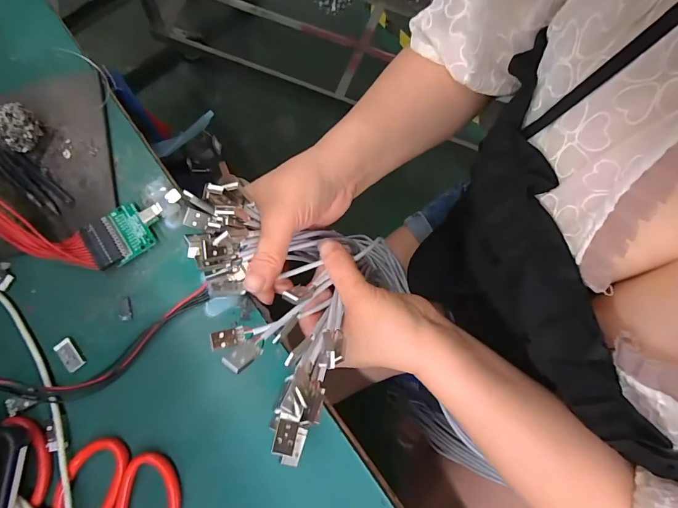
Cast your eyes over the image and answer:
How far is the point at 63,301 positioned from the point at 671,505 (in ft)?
1.32

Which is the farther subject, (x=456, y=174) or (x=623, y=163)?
(x=456, y=174)

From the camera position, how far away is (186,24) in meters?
1.08

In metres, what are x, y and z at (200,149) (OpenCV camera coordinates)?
(-0.334, -0.251, 0.866)

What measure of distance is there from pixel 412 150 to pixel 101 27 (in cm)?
142.3

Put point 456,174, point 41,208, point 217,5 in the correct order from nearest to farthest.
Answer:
1. point 41,208
2. point 456,174
3. point 217,5

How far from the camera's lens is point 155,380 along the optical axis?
243 mm

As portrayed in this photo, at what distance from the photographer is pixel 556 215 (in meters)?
0.20

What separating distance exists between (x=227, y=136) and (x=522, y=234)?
1.14 m

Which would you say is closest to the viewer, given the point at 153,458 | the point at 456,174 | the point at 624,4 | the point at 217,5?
the point at 624,4

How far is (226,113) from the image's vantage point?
116.5cm

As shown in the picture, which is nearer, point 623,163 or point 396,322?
point 623,163

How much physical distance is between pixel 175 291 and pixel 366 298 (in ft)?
0.43

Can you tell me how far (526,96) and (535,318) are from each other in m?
0.14

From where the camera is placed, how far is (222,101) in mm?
1151

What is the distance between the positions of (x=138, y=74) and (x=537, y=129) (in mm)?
1330

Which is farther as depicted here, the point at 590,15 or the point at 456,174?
the point at 456,174

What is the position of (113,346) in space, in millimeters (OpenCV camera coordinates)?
(-155, 63, 247)

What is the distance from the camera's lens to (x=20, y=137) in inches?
9.95

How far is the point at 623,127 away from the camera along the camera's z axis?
16.8cm

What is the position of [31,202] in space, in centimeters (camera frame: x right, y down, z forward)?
(-22.3, -3.7, 26.1)

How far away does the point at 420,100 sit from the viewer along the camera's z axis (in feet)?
0.95

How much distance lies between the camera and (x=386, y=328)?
23.7cm
